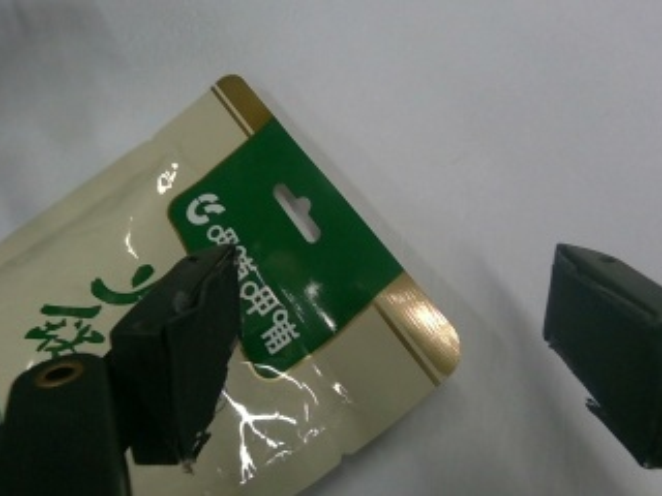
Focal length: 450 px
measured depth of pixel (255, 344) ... 4.9 in
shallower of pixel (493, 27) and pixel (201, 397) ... Pixel (201, 397)
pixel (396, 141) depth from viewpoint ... 5.9 in
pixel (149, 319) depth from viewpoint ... 2.8 in
